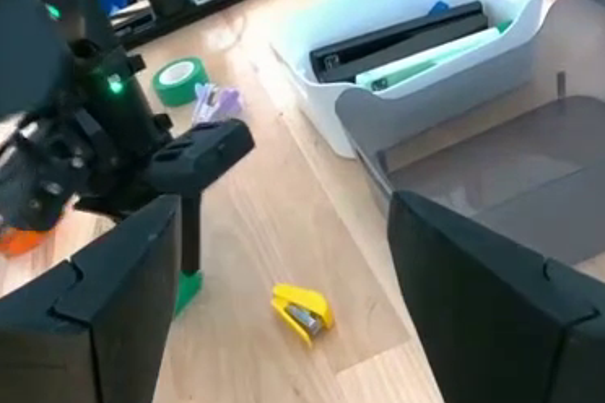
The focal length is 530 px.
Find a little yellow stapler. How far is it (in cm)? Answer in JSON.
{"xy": [301, 306], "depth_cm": 31.3}
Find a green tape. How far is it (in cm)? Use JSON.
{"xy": [182, 73], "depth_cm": 58.6}
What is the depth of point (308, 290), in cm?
33.8
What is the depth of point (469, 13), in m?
0.448
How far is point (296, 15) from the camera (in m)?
0.476
